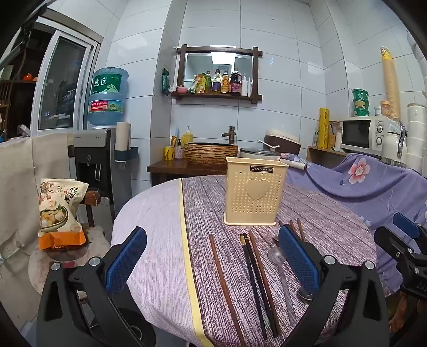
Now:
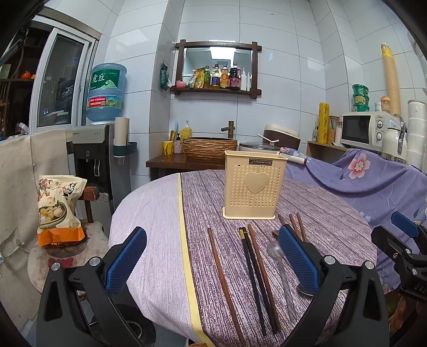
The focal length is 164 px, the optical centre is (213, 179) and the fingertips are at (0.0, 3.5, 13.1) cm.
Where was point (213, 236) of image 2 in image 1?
[215, 242]
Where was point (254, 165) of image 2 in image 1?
[256, 172]
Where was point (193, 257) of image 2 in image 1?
[195, 263]
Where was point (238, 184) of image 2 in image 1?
[240, 190]
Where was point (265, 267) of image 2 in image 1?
[266, 273]
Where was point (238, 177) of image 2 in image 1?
[239, 184]
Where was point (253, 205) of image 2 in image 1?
[254, 212]
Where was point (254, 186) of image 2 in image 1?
[255, 193]
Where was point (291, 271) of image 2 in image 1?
[291, 276]
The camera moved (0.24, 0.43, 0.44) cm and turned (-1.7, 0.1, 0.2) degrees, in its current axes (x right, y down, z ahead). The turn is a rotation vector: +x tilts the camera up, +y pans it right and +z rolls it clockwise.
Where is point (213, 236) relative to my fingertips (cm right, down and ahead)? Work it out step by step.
Match in image 1: (215, 242)
Lens distortion: small
Corrected for the turn = (215, 242) rotated by (1.7, -0.1, -0.2) degrees = (215, 236)
Disparity in x = 215 - 213 = 2 px, too small to triangulate
Estimated depth ~ 31.8 cm
Right of the camera ~ 0.1 cm
Down from the camera ~ 11.5 cm
Offset = (right, down, depth) - fingertips = (0.1, 11.5, 31.8) - (0.0, 3.5, 13.1) = (0.1, 8.0, 18.7) cm
Between the fingers? no
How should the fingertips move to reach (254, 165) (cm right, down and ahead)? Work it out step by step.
Match in image 1: (256, 172)
Lens distortion: small
Corrected for the turn = (256, 172) rotated by (1.7, -0.1, -0.2) degrees = (256, 167)
Disparity in x = 256 - 254 = 2 px, too small to triangulate
Estimated depth ~ 34.5 cm
Right of the camera ~ 9.0 cm
Down from the camera ~ -3.1 cm
Offset = (right, down, depth) - fingertips = (9.0, -3.1, 34.5) - (0.0, 3.5, 13.1) = (9.0, -6.6, 21.4) cm
Between the fingers? no
